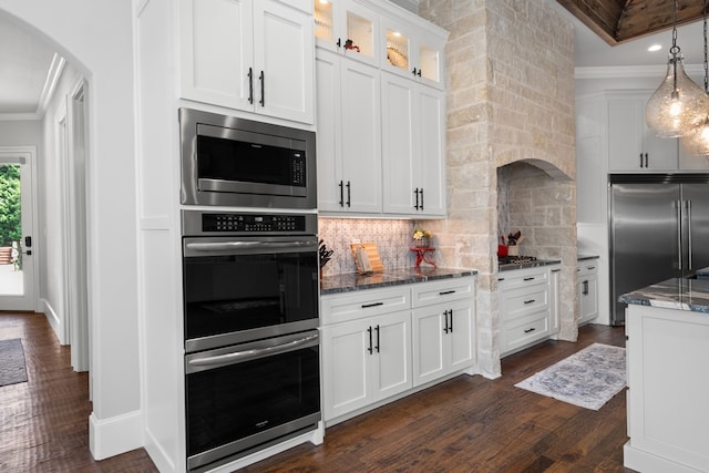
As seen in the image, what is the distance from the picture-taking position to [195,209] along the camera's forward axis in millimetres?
2090

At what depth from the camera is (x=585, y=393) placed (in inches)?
127

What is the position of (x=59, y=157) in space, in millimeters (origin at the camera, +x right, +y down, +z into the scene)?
(-3205, -854, 4766)

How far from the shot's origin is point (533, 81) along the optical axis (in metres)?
4.15

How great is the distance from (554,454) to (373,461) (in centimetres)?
100

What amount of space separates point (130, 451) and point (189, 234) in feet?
4.72

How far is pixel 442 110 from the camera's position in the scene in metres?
3.85

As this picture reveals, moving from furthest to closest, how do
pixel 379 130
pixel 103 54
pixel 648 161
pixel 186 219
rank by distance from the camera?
pixel 648 161 > pixel 379 130 > pixel 103 54 > pixel 186 219

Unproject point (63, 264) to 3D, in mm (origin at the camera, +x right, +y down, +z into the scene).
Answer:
(-3115, 297, 4703)

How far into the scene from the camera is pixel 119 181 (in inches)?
101

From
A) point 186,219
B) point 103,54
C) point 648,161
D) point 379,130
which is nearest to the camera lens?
point 186,219

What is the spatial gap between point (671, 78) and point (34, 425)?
4540 millimetres

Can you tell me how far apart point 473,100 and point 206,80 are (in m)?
2.33

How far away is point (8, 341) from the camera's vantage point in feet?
16.3

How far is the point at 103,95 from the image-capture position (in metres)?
2.51

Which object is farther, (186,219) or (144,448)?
(144,448)

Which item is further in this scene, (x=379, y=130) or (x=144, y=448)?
(x=379, y=130)

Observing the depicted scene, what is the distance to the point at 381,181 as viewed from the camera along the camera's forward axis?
337 centimetres

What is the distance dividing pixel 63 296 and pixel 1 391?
1.42 m

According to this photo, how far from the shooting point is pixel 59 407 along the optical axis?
315cm

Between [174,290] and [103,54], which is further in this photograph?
[103,54]

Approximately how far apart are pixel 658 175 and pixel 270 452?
544cm

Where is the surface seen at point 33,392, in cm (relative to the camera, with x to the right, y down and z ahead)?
(-251, 122, 344)
